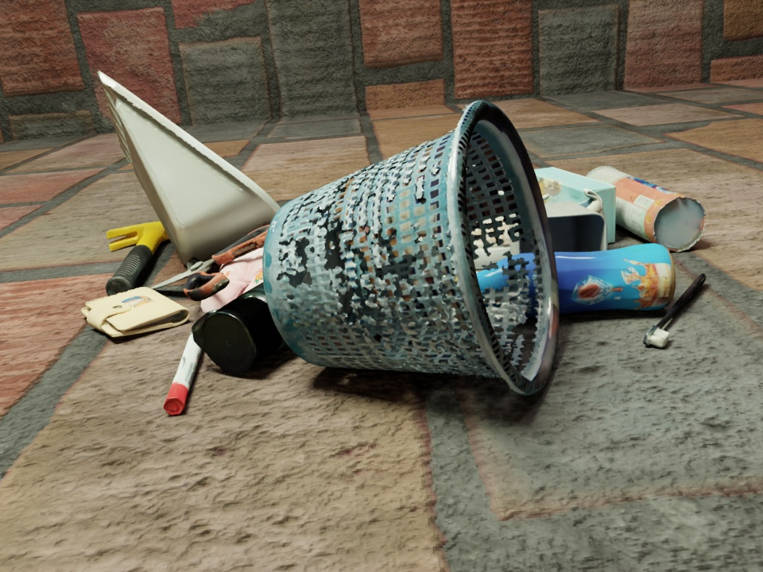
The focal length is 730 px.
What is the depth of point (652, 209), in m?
0.923
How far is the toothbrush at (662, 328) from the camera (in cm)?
69.5
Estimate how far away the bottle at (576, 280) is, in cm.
70.9
